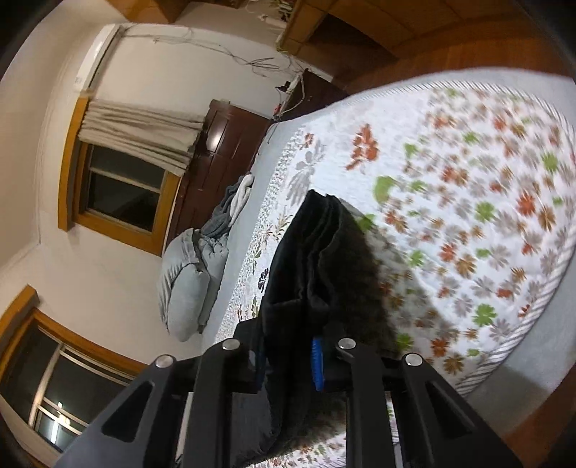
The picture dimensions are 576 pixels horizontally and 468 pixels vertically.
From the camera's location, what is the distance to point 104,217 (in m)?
1.992

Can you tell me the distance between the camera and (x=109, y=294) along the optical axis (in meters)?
1.851

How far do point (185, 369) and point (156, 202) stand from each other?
2491 millimetres

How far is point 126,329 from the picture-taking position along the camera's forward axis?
1.718 metres

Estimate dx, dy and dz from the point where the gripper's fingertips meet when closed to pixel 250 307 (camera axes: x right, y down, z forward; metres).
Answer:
(-0.106, 0.137, 0.458)

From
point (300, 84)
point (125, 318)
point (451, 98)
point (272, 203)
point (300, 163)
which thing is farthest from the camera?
point (125, 318)

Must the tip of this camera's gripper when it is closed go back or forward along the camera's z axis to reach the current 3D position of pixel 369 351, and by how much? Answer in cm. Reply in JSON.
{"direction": "back", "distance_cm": 5.9}

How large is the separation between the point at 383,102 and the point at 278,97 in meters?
1.865

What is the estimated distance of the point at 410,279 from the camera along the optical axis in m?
0.141

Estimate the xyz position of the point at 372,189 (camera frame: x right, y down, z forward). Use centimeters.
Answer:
(8.7, -5.7, 21.4)

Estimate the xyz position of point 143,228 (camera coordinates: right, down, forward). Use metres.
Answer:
(-1.690, -0.193, 2.185)

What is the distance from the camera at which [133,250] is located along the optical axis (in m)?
2.105

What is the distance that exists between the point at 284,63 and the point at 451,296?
227.1 cm

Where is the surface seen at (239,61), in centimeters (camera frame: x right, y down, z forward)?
(-45.4, -173.1, 151.7)

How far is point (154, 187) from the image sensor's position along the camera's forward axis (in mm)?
1981

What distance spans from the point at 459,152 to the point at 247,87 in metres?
2.115

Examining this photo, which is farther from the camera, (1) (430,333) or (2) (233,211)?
(2) (233,211)

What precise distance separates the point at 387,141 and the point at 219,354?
25.3cm

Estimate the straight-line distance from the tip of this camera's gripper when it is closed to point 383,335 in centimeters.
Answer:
8.2

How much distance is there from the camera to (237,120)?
65.77 inches

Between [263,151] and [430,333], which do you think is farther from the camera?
[263,151]

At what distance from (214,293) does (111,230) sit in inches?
69.99

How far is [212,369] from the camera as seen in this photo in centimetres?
6.3

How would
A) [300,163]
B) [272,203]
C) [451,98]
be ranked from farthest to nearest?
[272,203], [300,163], [451,98]

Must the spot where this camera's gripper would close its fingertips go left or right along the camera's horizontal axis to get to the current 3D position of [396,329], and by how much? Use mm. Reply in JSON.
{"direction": "right", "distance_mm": 78}

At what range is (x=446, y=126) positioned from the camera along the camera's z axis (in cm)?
12.8

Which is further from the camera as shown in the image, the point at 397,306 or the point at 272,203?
the point at 272,203
